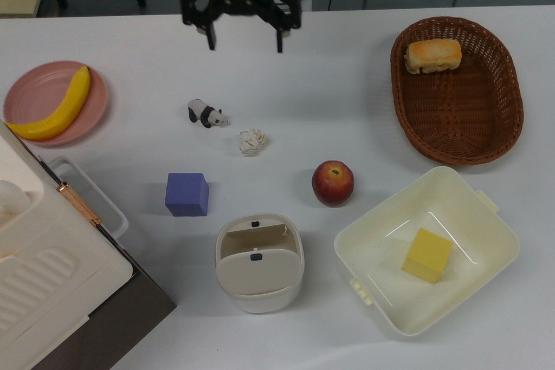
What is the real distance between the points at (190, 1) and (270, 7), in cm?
9.8
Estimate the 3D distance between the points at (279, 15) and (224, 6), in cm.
7.7
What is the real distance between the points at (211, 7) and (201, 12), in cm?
2.4
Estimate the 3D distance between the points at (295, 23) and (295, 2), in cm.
3.1
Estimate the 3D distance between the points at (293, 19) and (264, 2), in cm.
4.1
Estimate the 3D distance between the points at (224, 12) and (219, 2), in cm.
1.3
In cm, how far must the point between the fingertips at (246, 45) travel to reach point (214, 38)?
4.4
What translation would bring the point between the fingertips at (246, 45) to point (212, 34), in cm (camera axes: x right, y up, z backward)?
-4.2, 0.8, 2.0
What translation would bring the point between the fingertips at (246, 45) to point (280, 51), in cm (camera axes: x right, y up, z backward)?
4.7, -1.0, 0.9
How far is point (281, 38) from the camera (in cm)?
63.4
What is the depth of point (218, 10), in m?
0.590
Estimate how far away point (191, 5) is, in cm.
59.2
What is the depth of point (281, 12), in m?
0.620
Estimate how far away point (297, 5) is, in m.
0.588
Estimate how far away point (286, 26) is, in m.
0.622
